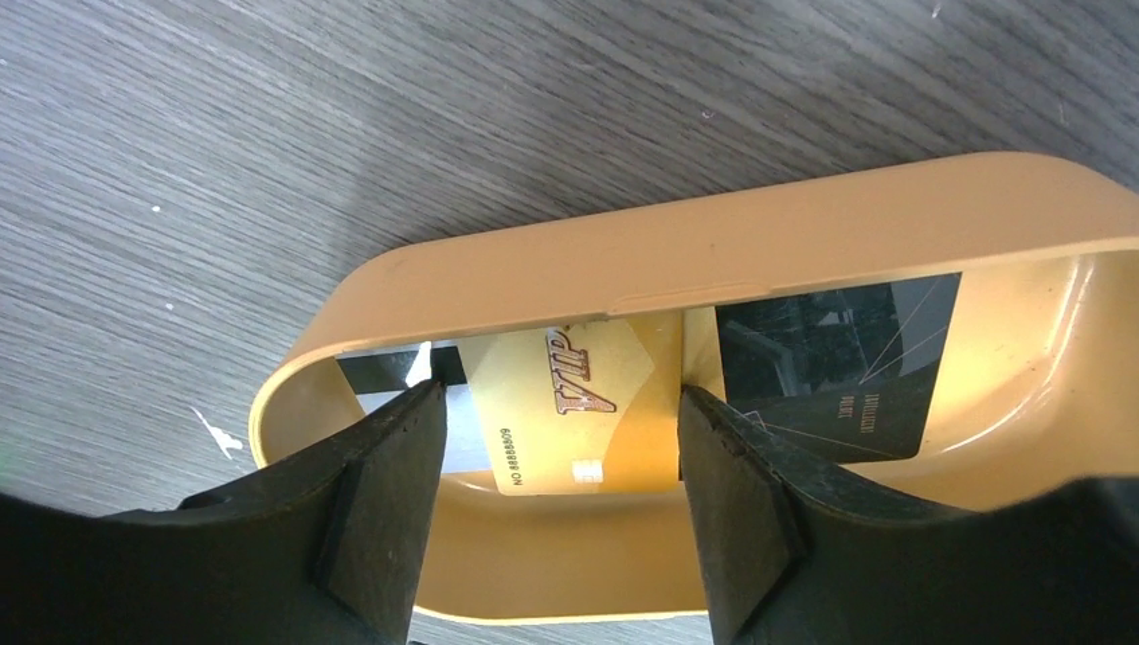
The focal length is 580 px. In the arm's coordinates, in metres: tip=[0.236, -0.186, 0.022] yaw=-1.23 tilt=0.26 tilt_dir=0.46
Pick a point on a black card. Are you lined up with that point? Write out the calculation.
Black card: at (833, 363)
Spot straight below the gripper: (559, 393)
Offset right in the image ≈ 0.067 m
Offset up in the image ≈ 0.012 m
Image right, in the arm's axes = (cos(yaw), sin(yaw)) = (cos(-1.23), sin(-1.23)) = (0.334, -0.942)
Image up, in the arm's axes = (-sin(yaw), cos(yaw)) = (0.942, 0.334)
Move = offset right × image right + offset up × image up = 0.067 × (0.334, -0.942) + 0.012 × (0.942, 0.334) = (0.034, -0.059) m
New position = tip + move = (0.236, -0.186) + (0.034, -0.059) = (0.270, -0.245) m
Length of the move = √(0.034² + (-0.059)²) = 0.068 m
Lined up (within 0.02 m)? 0.068 ≥ 0.02, so no
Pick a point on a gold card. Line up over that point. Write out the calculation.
Gold card: at (578, 403)
Spot straight below the gripper: (559, 393)
Offset right in the image ≈ 0.004 m
Offset up in the image ≈ -0.004 m
Image right, in the arm's axes = (cos(yaw), sin(yaw)) = (cos(-1.23), sin(-1.23)) = (0.334, -0.942)
Image up, in the arm's axes = (-sin(yaw), cos(yaw)) = (0.942, 0.334)
Move = offset right × image right + offset up × image up = 0.004 × (0.334, -0.942) + (-0.004) × (0.942, 0.334) = (-0.002, -0.005) m
New position = tip + move = (0.236, -0.186) + (-0.002, -0.005) = (0.234, -0.191) m
Length of the move = √((-0.002)² + (-0.005)²) = 0.005 m
Lined up before the move (within 0.02 m)? 0.005 < 0.02, so yes
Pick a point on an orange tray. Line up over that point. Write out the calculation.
Orange tray: at (752, 250)
Spot straight below the gripper: (559, 393)
Offset right in the image ≈ 0.034 m
Offset up in the image ≈ 0.054 m
Image right, in the arm's axes = (cos(yaw), sin(yaw)) = (cos(-1.23), sin(-1.23)) = (0.334, -0.942)
Image up, in the arm's axes = (-sin(yaw), cos(yaw)) = (0.942, 0.334)
Move = offset right × image right + offset up × image up = 0.034 × (0.334, -0.942) + 0.054 × (0.942, 0.334) = (0.062, -0.014) m
New position = tip + move = (0.236, -0.186) + (0.062, -0.014) = (0.298, -0.200) m
Length of the move = √(0.062² + (-0.014)²) = 0.064 m
Lined up before the move (within 0.02 m)? 0.064 ≥ 0.02, so no
